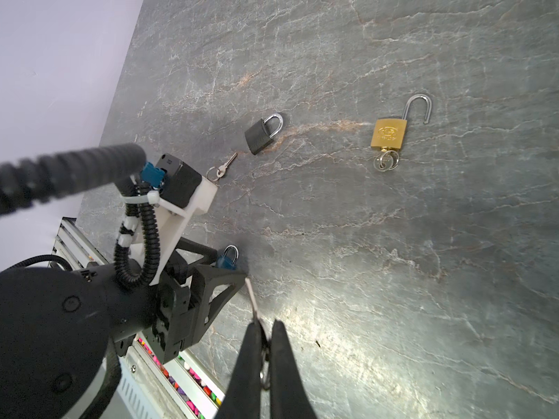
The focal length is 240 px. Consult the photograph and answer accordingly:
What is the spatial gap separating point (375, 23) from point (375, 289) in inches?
9.57

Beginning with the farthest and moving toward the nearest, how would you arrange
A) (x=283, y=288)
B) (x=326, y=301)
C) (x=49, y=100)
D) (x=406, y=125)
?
(x=49, y=100)
(x=283, y=288)
(x=326, y=301)
(x=406, y=125)

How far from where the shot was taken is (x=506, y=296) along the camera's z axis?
6.72 inches

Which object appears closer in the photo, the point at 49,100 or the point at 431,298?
the point at 431,298

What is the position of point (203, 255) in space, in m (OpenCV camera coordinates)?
(-0.093, 0.053, 0.284)

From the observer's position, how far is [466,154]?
191mm

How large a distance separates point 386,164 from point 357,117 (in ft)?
0.183

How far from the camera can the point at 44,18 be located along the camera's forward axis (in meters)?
0.439

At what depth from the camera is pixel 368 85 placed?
235 mm

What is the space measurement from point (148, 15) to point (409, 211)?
65.6 centimetres

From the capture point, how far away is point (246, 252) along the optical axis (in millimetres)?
277

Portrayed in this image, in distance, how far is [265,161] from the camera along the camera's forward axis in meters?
0.283

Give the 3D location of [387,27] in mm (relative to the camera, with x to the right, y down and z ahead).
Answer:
(105, -168, 234)

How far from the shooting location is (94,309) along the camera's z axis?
10.4 centimetres

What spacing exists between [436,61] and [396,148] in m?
0.079

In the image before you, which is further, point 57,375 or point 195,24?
point 195,24

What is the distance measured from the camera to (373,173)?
22.1cm
